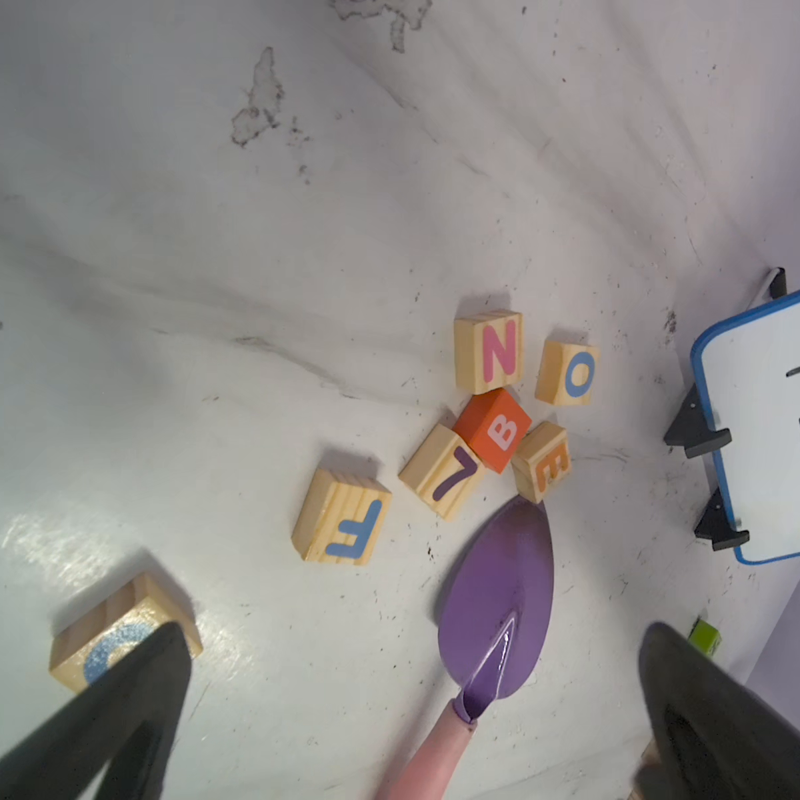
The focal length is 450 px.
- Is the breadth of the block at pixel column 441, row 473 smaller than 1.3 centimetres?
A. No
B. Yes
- A.
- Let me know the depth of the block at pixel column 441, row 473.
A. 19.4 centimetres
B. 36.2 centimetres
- A.
